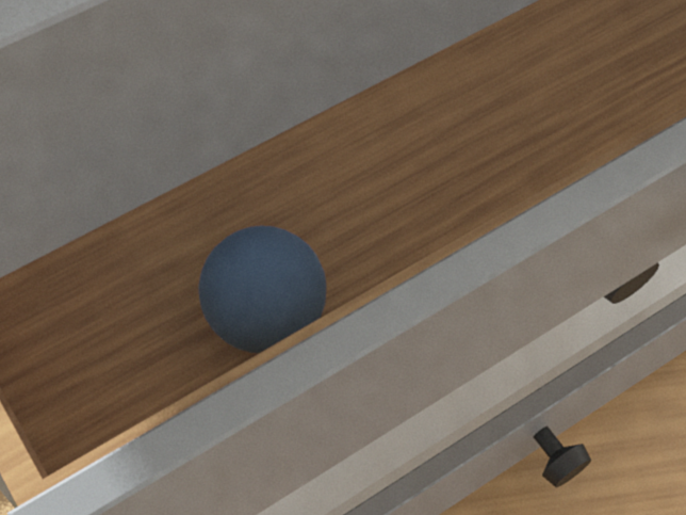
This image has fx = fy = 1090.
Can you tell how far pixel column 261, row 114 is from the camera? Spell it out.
Twenty-seven centimetres
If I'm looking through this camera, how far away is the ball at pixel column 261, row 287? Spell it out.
Thirty-two centimetres
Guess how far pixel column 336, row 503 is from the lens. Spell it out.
Sixty centimetres
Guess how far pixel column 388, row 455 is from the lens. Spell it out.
Sixty-two centimetres
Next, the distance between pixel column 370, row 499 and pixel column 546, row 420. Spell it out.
Eleven centimetres
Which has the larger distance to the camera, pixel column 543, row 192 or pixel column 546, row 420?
Pixel column 546, row 420
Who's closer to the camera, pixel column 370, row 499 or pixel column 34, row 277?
Pixel column 34, row 277
